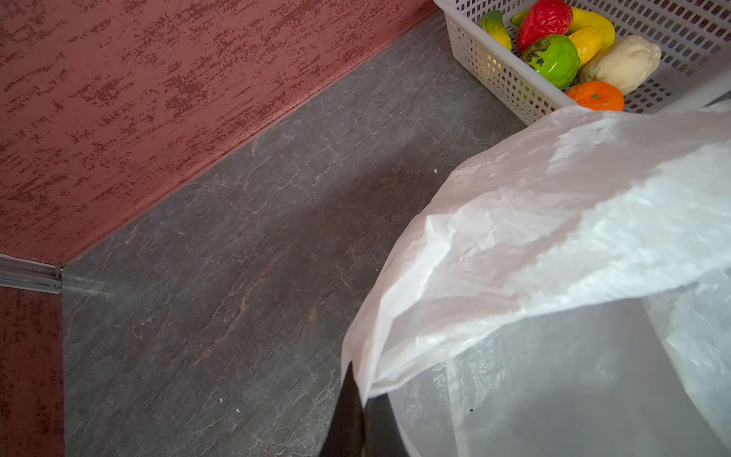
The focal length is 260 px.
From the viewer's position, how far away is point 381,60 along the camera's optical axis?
1.684 feet

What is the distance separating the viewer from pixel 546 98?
30.4cm

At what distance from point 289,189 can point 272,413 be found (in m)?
0.306

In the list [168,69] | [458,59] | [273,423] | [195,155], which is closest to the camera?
[273,423]

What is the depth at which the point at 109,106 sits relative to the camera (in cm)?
38.1

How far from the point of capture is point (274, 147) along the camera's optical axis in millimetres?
490

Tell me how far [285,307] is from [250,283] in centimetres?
7.1

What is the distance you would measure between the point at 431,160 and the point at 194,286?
1.395 ft

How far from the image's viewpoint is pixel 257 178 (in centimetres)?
47.2

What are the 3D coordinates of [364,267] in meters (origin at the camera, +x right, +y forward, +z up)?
(0.003, 0.368, -0.055)

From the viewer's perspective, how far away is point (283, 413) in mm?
323

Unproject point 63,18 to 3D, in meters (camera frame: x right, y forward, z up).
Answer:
(-0.351, 0.301, 0.228)

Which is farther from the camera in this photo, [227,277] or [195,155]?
[195,155]

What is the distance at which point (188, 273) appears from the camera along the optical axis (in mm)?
428

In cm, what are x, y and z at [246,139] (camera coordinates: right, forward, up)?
(-23.1, 51.3, 16.3)

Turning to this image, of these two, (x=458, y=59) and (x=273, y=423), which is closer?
(x=273, y=423)

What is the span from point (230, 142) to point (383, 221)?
1.171ft

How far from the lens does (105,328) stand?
1.389 feet

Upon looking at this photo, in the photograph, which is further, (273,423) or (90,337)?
(90,337)

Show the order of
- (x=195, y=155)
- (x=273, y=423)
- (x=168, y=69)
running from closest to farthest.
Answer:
(x=273, y=423)
(x=168, y=69)
(x=195, y=155)

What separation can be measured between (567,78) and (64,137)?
0.727 m

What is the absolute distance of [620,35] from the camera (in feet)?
1.311

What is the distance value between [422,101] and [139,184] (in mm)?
548
